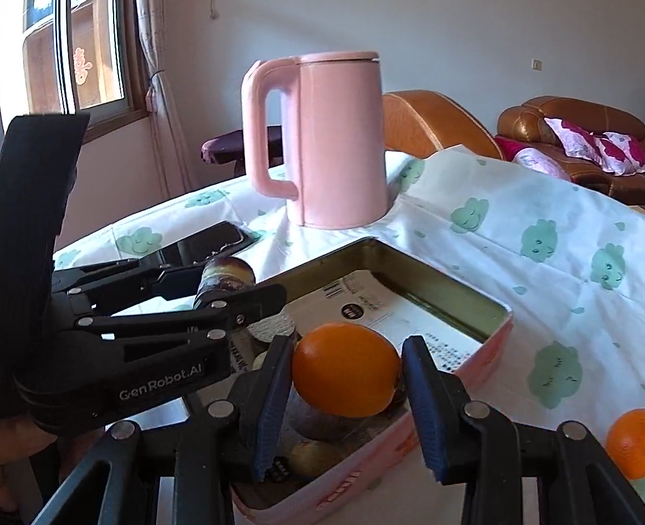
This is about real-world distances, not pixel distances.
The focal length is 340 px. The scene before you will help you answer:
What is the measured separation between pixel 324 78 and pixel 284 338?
0.310 meters

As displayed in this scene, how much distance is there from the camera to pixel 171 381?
4.05 inches

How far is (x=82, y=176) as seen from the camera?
1.209 metres

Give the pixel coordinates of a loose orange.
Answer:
(637,443)

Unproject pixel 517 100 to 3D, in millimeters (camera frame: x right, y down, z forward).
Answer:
(1589, -1336, 2204)

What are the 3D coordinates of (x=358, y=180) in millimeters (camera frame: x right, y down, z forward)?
(43, -99, 395)

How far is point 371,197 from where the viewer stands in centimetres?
41.4

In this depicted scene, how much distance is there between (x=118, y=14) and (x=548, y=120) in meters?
2.991

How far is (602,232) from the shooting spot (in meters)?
0.285

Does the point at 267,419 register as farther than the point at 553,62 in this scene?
No

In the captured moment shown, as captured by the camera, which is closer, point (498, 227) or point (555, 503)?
point (555, 503)

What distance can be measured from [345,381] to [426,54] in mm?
2576

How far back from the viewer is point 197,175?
211.5 centimetres

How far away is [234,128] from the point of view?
7.319 feet

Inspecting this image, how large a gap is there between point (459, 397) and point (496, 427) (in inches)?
0.61

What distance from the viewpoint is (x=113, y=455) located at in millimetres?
56

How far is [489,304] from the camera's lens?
21.2cm

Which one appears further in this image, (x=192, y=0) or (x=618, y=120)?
(x=618, y=120)
